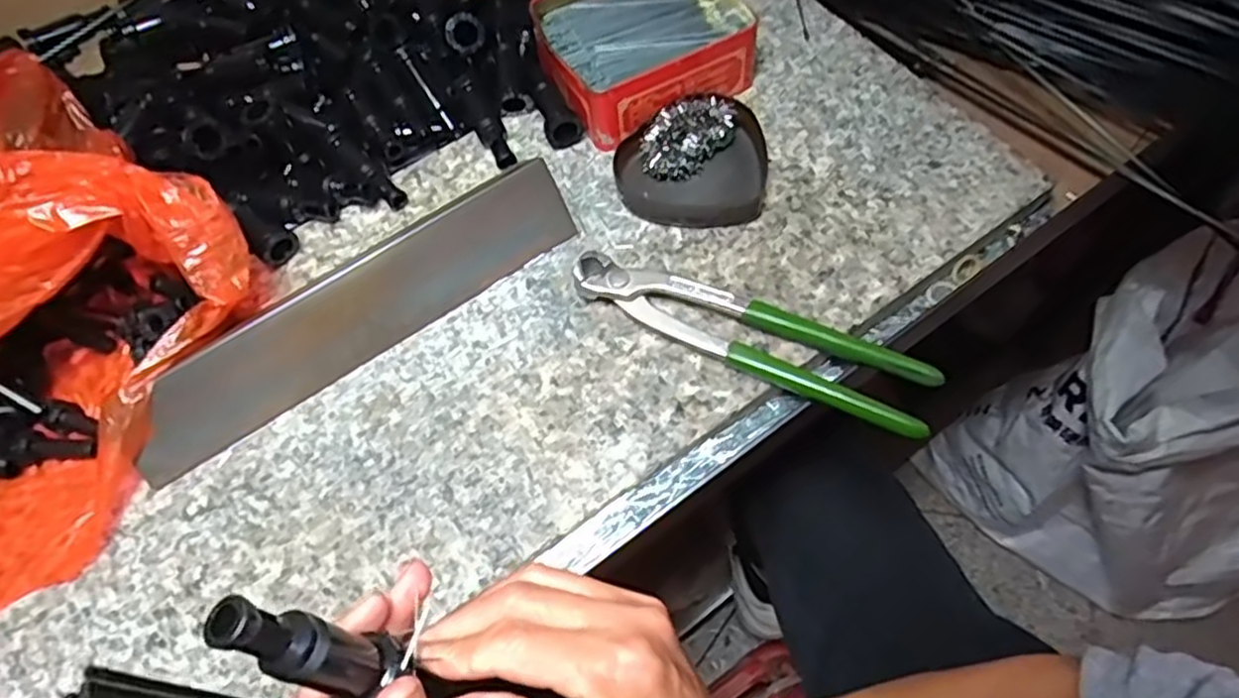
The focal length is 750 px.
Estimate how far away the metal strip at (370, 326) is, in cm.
42.1
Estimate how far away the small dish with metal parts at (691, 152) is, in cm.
46.4
